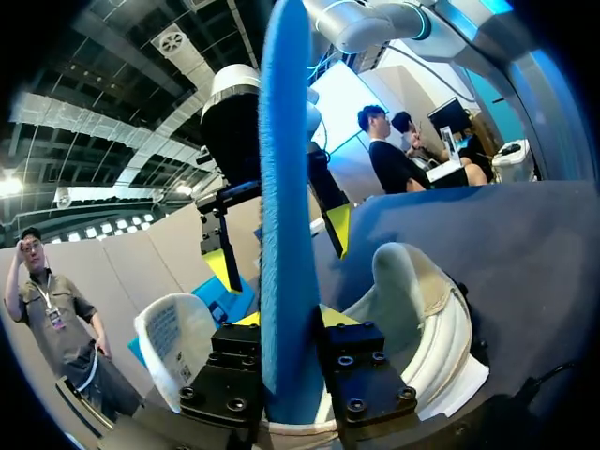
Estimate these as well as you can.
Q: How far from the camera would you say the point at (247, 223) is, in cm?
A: 247.3 cm
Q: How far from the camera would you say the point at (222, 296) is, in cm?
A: 48.3 cm
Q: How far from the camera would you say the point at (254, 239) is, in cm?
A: 250.0 cm
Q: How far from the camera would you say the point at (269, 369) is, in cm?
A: 6.1 cm
